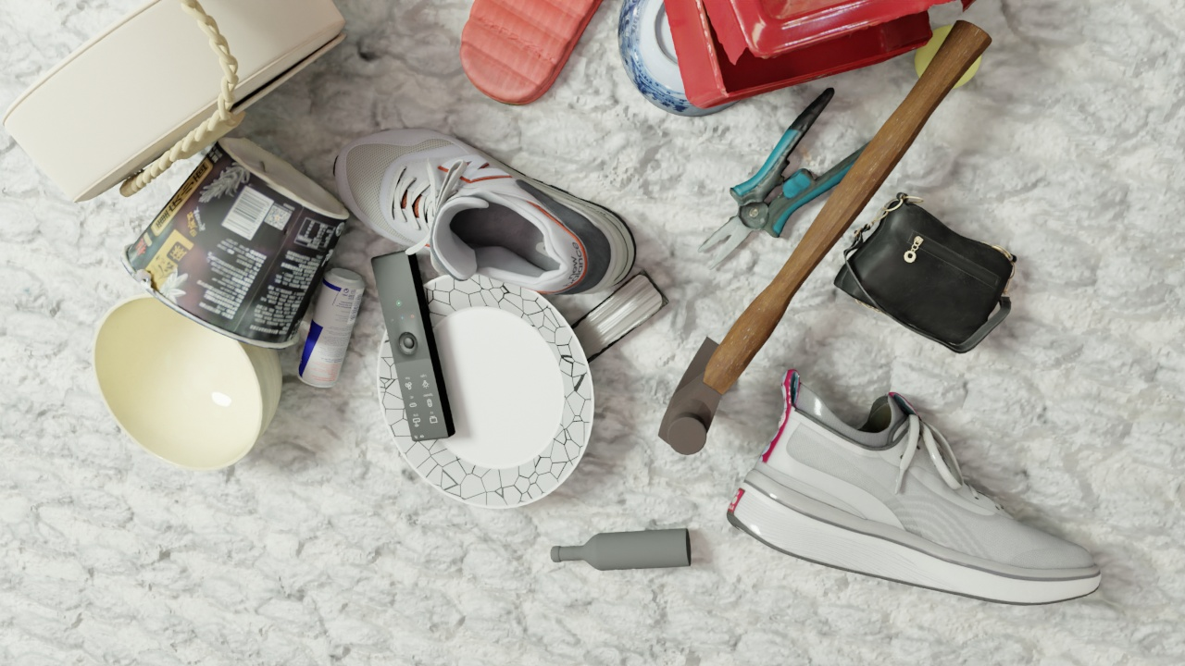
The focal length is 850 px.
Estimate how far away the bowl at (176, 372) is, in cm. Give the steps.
Edge pixels: (95, 337), (274, 416)
Actual size across the view ≈ 15.8 cm
Apparent size = √((274 − 95)² + (416 − 337)²) = 196 px
Distance from the camera = focal length × actual size / apparent size = 850 × 15.8 / 196 = 68.5 cm
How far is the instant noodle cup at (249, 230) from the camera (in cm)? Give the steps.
Edge pixels: (126, 245), (292, 341)
Actual size across the view ≈ 14.2 cm
Apparent size = √((292 − 126)² + (341 − 245)²) = 192 px
Distance from the camera = focal length × actual size / apparent size = 850 × 14.2 / 192 = 62.9 cm
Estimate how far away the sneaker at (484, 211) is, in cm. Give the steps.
Edge pixels: (341, 150), (622, 282)
Actual size across the view ≈ 21.6 cm
Apparent size = √((622 − 341)² + (282 − 150)²) = 310 px
Distance from the camera = focal length × actual size / apparent size = 850 × 21.6 / 310 = 59.2 cm
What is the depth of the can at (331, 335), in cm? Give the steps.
Edge pixels: (348, 269), (313, 386)
Actual size across the view ≈ 9.9 cm
Apparent size = √((348 − 313)² + (386 − 269)²) = 122 px
Distance from the camera = focal length × actual size / apparent size = 850 × 9.9 / 122 = 69.0 cm
